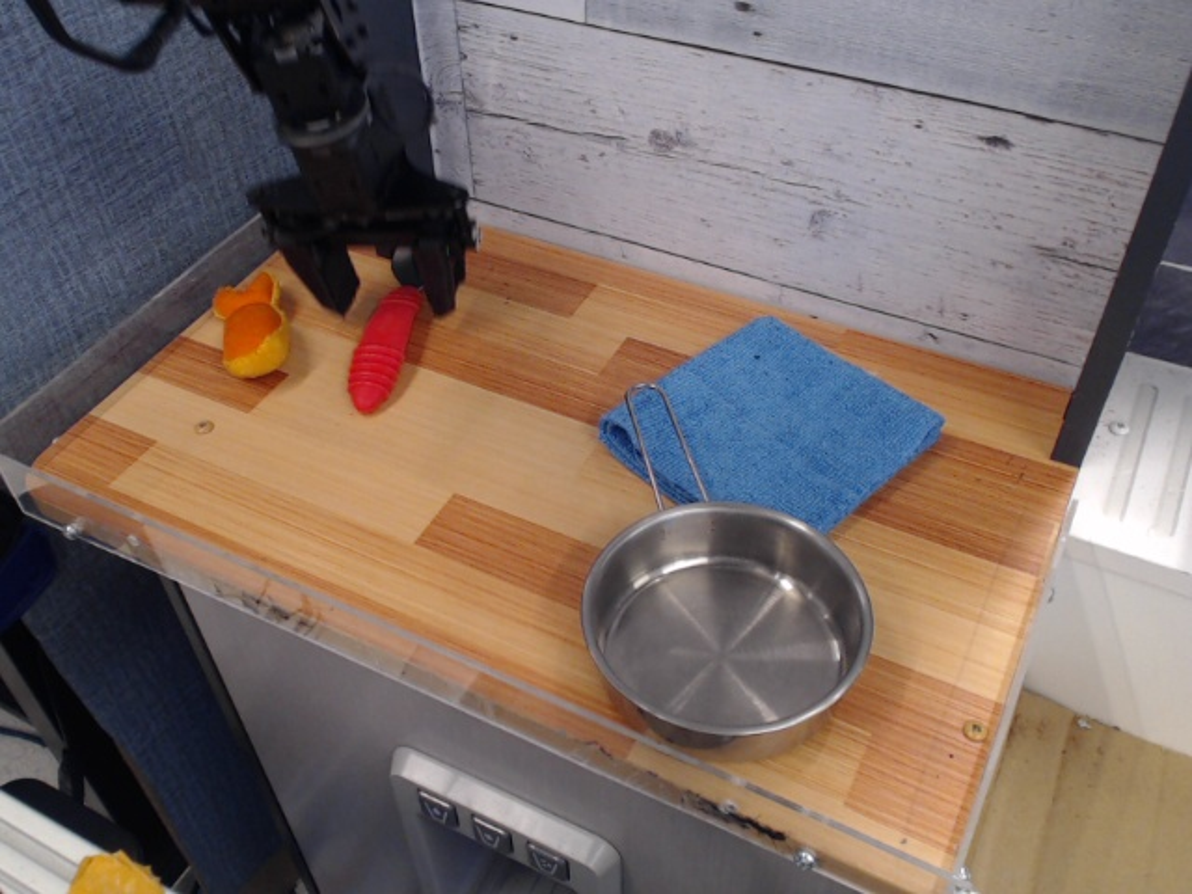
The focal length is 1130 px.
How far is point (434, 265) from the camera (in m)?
0.50
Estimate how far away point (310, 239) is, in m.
0.51
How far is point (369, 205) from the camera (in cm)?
48.2
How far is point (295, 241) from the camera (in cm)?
50.6
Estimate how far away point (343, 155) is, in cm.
46.1
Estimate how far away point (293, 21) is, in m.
0.44
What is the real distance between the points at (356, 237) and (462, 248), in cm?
4.9
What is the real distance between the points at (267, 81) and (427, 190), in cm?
8.3
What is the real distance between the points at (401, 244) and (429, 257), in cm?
1.9
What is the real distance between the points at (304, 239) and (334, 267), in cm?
2.9
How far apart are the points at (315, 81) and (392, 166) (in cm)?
6.8
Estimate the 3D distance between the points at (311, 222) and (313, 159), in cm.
5.4
